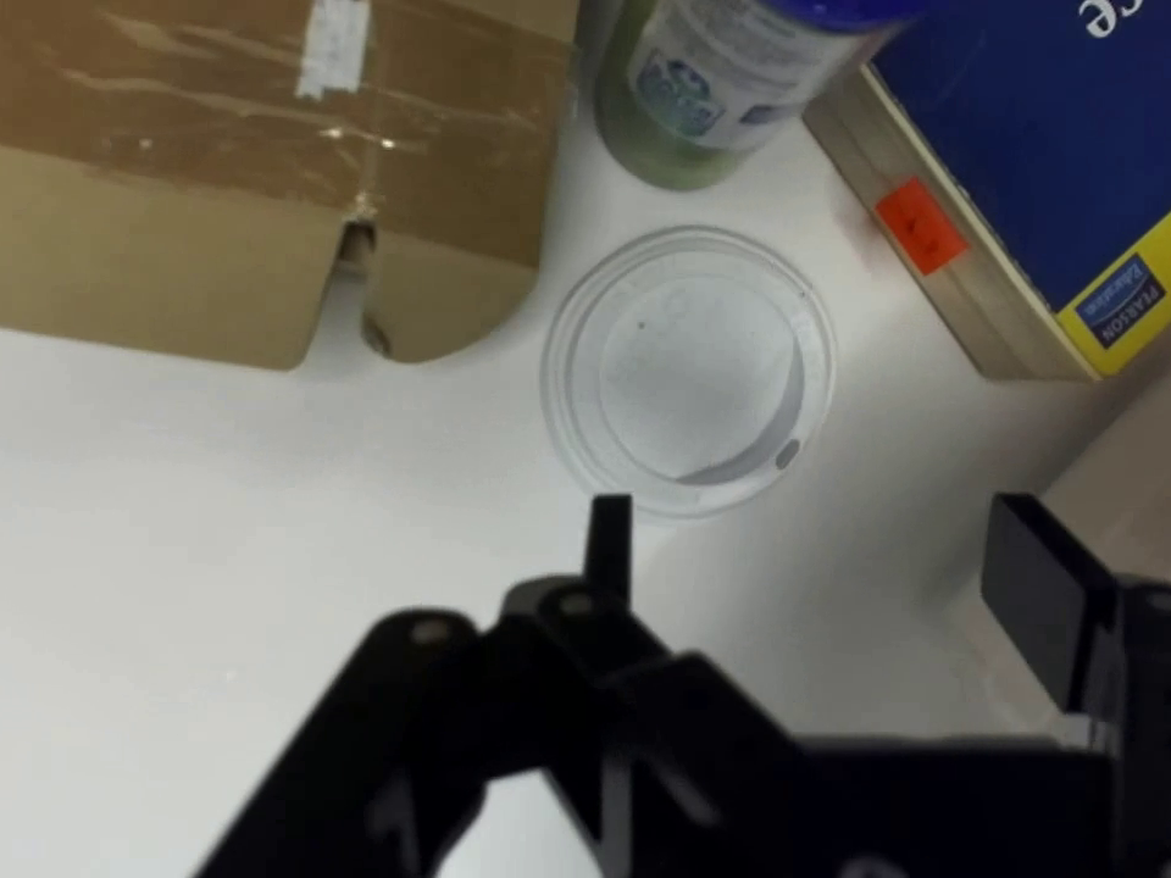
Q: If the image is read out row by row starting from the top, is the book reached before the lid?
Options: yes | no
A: yes
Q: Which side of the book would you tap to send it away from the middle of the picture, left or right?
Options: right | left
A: left
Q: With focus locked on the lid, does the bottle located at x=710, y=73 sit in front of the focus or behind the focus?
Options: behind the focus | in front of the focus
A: in front of the focus
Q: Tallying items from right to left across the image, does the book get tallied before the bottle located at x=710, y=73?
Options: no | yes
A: yes
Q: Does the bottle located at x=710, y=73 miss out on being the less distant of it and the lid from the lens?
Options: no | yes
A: no
